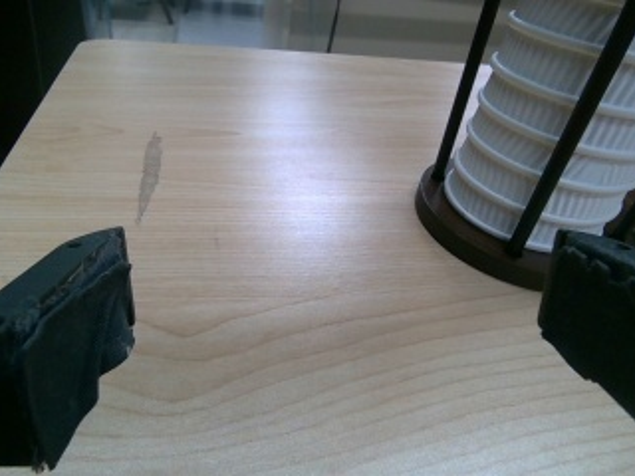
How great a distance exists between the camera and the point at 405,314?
0.574ft

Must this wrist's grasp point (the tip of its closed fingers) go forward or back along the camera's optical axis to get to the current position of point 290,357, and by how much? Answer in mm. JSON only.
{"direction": "forward", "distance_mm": 36}

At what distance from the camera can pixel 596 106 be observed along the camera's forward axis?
0.155 metres

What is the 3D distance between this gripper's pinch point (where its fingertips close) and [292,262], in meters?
0.076

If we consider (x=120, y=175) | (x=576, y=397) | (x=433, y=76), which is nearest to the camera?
(x=576, y=397)

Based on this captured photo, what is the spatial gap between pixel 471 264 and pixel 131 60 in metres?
0.324

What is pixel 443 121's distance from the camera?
13.66 inches

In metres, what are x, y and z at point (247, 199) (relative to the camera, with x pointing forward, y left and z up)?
(0.221, 0.037, 0.020)

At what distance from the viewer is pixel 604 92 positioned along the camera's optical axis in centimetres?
15.2

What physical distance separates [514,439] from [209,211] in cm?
15.5

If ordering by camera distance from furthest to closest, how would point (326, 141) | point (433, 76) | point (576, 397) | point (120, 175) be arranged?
point (433, 76)
point (326, 141)
point (120, 175)
point (576, 397)

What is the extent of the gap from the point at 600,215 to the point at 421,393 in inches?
4.63

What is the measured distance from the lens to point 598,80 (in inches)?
5.93

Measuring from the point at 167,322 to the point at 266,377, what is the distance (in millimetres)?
42

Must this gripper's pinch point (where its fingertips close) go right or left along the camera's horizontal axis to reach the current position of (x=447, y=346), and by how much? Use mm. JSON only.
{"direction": "right", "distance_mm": 46}

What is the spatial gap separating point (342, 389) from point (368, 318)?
0.115 ft

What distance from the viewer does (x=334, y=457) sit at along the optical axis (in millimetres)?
125

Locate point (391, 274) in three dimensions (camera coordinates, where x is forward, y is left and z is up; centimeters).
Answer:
(19.2, -3.2, -1.6)

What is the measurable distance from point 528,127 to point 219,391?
0.156m

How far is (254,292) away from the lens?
17.1 cm

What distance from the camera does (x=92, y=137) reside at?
0.248m

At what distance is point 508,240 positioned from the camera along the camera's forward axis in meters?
0.199

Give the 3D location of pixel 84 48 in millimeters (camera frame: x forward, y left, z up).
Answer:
(368, 207, 168)

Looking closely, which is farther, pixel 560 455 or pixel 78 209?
pixel 78 209

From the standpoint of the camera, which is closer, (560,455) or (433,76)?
(560,455)

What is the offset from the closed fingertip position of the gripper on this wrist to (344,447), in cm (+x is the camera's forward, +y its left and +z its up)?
(1.4, -0.5, -5.5)

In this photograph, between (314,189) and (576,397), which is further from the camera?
(314,189)
